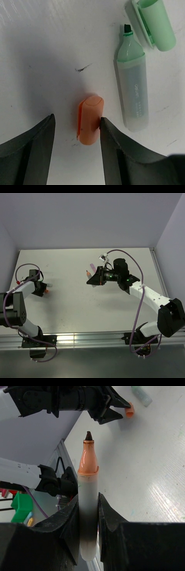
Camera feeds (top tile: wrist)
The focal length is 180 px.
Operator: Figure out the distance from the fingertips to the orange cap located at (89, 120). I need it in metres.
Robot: 0.010 meters.
